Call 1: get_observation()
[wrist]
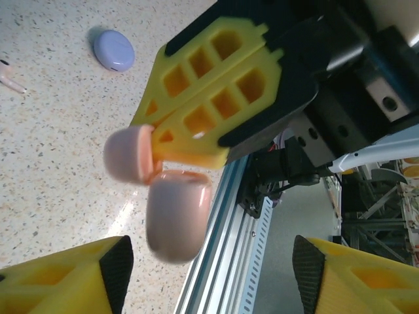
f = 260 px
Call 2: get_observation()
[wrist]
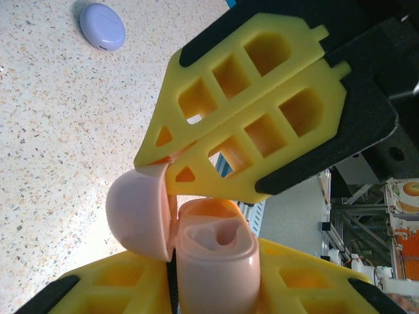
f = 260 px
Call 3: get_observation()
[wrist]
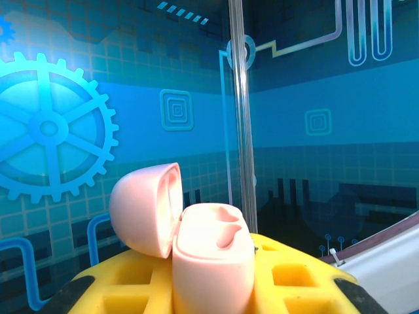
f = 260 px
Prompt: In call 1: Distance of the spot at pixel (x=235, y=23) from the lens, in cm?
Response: approximately 9.4 cm

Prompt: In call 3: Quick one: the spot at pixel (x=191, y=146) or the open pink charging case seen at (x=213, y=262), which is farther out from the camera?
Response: the spot at pixel (x=191, y=146)

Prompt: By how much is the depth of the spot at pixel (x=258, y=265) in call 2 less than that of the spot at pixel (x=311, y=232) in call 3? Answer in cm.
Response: 73.2 cm

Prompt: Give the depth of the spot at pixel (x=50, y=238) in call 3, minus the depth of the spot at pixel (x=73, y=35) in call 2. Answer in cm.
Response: 23.7 cm

